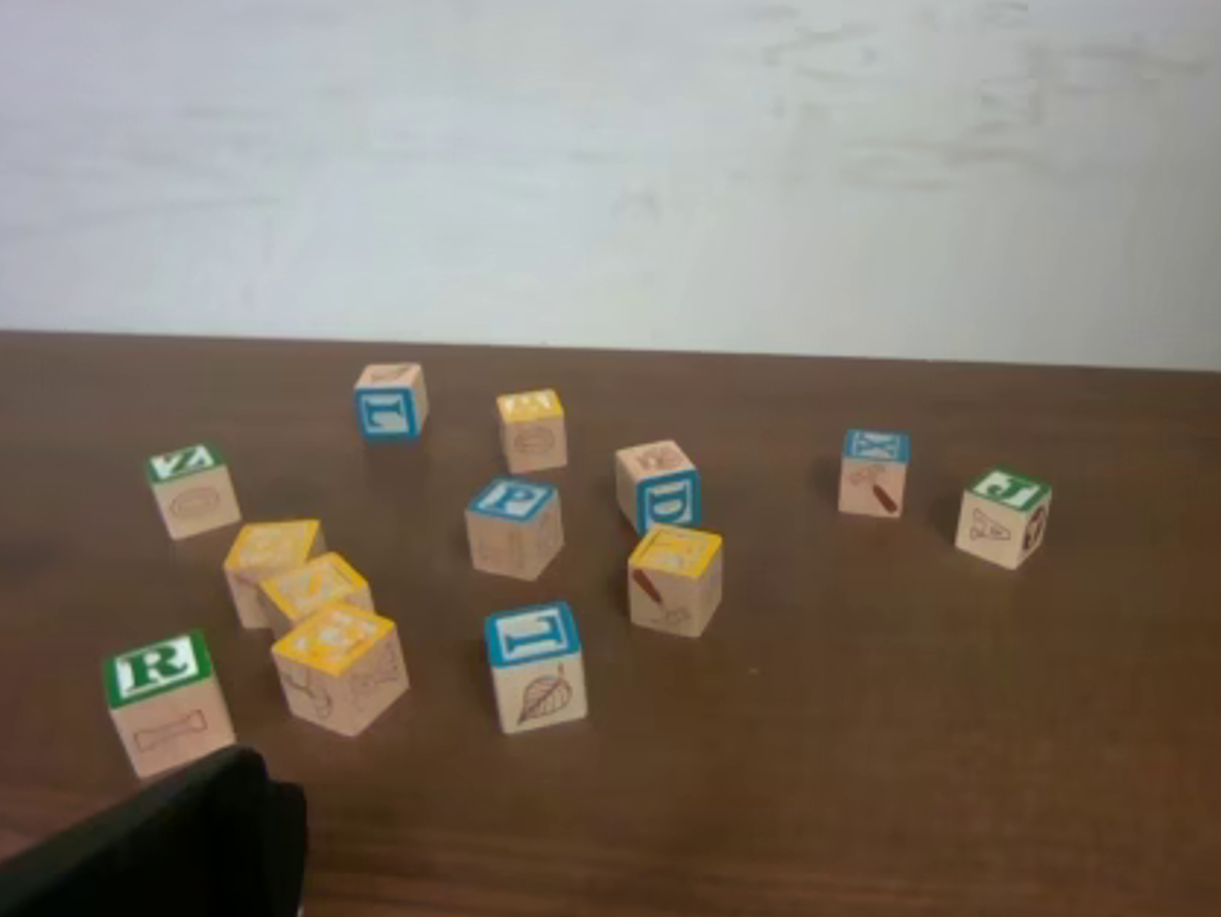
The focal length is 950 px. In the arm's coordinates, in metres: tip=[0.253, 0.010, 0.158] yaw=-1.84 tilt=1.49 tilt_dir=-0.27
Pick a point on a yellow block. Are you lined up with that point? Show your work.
Yellow block: pixel (679, 550)
Going straight down, the gripper lands: below the image
Error right in the image: about -0.025 m
Error up in the image: about 0.245 m
Image right, in the arm's axes = (cos(yaw), sin(yaw)) = (cos(-1.84), sin(-1.84)) = (-0.266, -0.964)
Image up, in the arm's axes = (-sin(yaw), cos(yaw)) = (0.964, -0.266)
Move = error right * image right + error up * image up = -0.025 * (-0.266, -0.964) + 0.245 * (0.964, -0.266) = (0.243, -0.041) m
Target = tip + move = (0.253, 0.010) + (0.243, -0.041) = (0.496, -0.031) m
Distance to move = sqrt(0.243^2 + (-0.041)^2) = 0.246 m
Lined up (within 0.02 m)? 0.246 >= 0.02, so no
